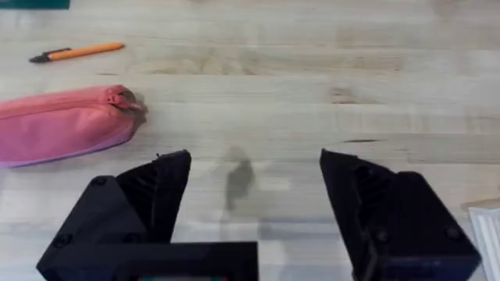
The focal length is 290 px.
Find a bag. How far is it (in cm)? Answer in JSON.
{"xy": [63, 124], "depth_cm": 36.5}
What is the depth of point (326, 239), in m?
0.412
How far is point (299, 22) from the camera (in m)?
0.466
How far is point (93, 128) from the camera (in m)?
0.374
